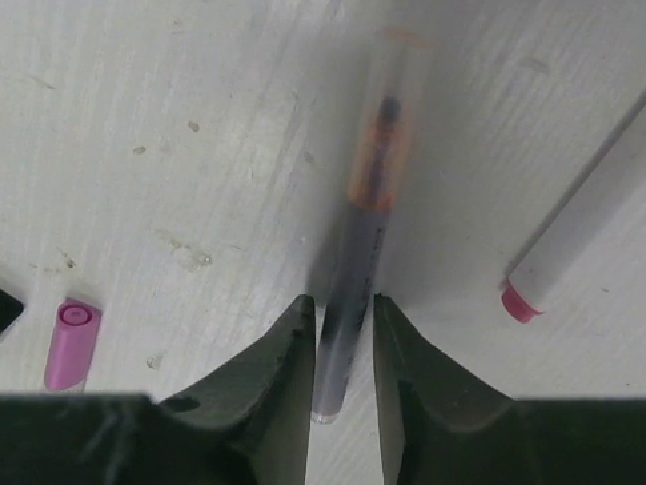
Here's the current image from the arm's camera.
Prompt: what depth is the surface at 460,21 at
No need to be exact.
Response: I'd say 11 cm.

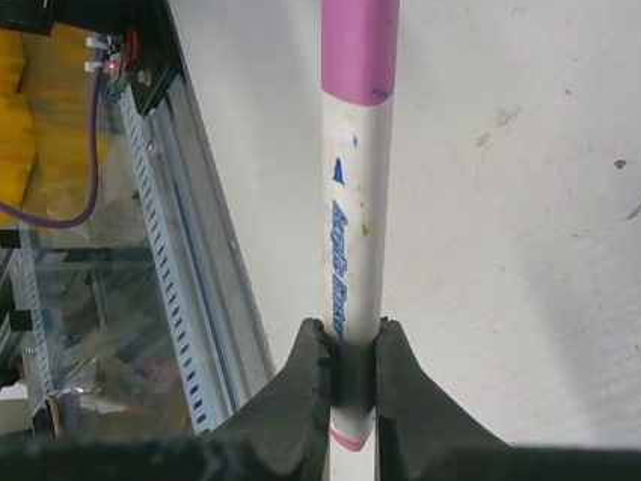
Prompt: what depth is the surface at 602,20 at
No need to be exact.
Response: I'd say 21 cm.

